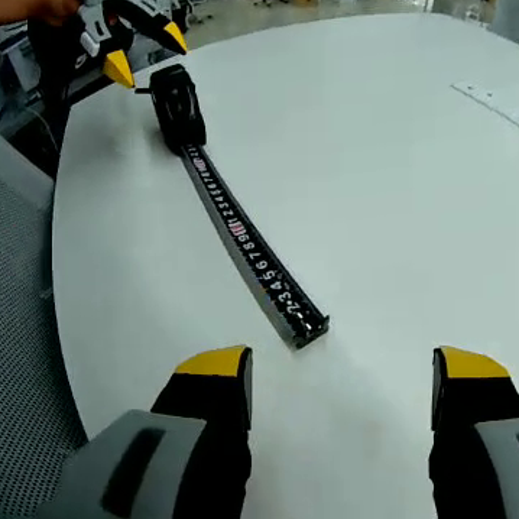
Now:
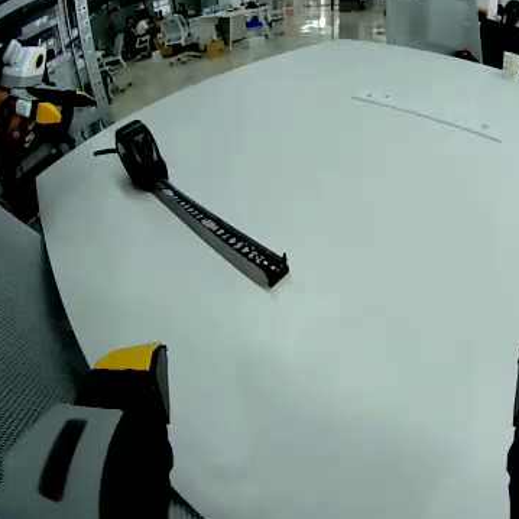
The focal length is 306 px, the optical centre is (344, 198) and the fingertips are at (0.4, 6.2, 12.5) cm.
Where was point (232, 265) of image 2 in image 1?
[251, 293]
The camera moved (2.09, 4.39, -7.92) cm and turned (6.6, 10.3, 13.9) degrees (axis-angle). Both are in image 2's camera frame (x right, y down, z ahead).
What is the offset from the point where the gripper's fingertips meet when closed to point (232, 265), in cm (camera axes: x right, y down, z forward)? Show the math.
Same point in image 1: (251, 293)
Lens distortion: small
Corrected for the turn = (251, 293) rotated by (-6.6, -10.3, -13.9) degrees = (215, 371)
Shift in y = 371 - 265 = 106 px
Pixels from centre = 371 - 198 = 173 px
Depth = (focal length * move down - pixels from centre * move ahead) / shift = (306 * 4.39 - 173 * (-7.92)) / 106 = (1343.34 - (-1370.16)) / 106 = 2713.5 / 106 = 25.6 cm
Right of the camera: about -10.0 cm
Down from the camera: about 5.9 cm
From the fingertips = (right, down, depth) - fingertips = (-10.0, 5.9, 25.6) - (0.4, 6.2, 12.5) = (-10.4, -0.3, 13.1) cm
Between the fingers? no
